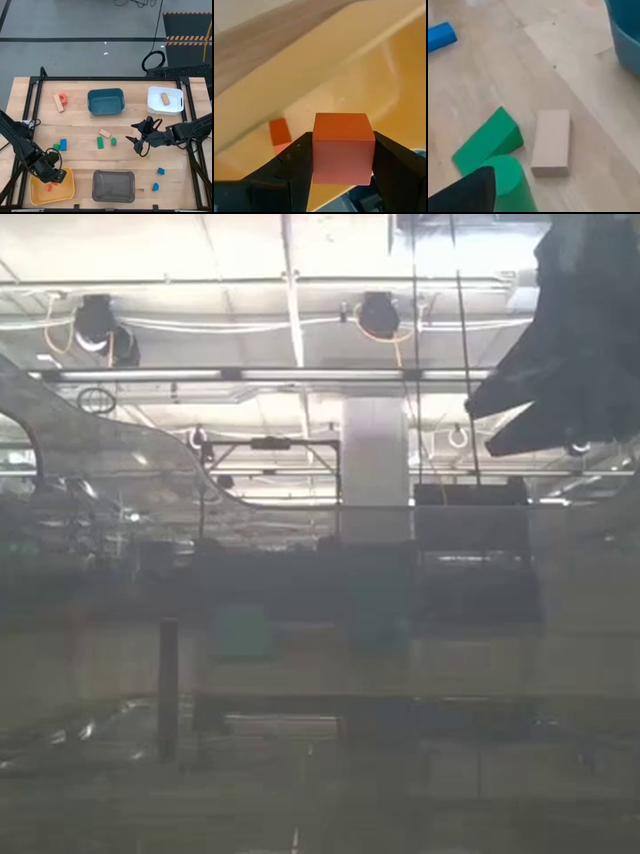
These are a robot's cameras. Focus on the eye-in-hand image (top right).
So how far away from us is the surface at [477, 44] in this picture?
0.40 metres
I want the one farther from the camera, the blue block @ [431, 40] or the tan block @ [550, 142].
the blue block
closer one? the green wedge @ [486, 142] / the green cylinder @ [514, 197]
the green cylinder
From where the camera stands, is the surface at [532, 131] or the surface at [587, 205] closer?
the surface at [587, 205]
